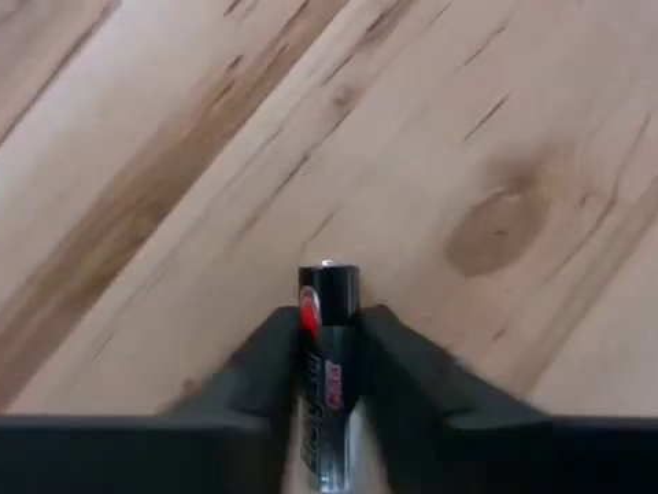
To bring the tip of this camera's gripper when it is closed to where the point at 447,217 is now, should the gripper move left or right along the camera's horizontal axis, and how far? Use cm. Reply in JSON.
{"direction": "right", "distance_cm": 2.5}

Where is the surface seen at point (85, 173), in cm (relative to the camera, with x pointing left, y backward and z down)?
(5.5, -9.5, -1.7)

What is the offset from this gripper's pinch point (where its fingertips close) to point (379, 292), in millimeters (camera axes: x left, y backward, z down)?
(-10, 10, -10)

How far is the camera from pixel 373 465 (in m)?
0.098

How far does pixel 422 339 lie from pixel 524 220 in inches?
1.54

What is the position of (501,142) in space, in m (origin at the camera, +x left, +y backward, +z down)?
(-0.038, -0.102, -0.023)

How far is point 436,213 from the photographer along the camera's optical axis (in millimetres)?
101

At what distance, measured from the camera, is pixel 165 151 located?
97mm

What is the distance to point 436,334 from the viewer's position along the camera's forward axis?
0.332ft

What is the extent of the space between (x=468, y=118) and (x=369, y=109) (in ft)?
0.073

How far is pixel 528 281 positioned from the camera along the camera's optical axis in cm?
10.3

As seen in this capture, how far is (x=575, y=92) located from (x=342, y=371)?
0.264ft

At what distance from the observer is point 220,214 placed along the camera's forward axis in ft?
0.321

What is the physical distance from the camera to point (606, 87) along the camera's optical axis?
4.10 inches

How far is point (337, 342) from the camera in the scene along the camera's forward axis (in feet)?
0.288

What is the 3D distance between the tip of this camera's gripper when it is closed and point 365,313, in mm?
16

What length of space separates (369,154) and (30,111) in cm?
7.7

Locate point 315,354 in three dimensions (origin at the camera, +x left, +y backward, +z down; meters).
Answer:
(0.003, -0.088, 0.021)

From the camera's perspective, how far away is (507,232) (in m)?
0.102

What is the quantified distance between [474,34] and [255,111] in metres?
0.052

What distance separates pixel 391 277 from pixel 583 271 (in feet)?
0.141
